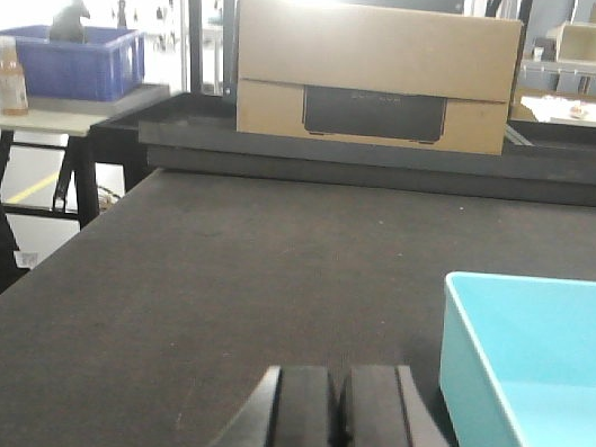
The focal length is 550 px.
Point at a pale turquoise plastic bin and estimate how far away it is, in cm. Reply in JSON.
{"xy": [577, 393], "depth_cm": 49.0}
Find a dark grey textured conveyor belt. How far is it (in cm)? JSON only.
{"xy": [240, 270], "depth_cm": 66.0}
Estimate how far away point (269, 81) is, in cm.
92.6
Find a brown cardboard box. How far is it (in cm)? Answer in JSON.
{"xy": [374, 72], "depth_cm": 92.6}
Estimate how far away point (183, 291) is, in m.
0.607
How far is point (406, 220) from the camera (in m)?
0.855
